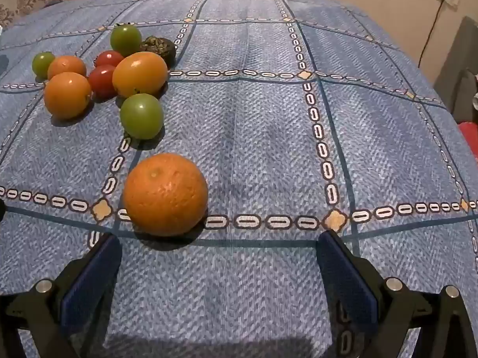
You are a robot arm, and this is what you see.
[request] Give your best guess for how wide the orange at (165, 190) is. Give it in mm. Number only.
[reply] 38
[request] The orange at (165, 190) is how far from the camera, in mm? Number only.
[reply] 96
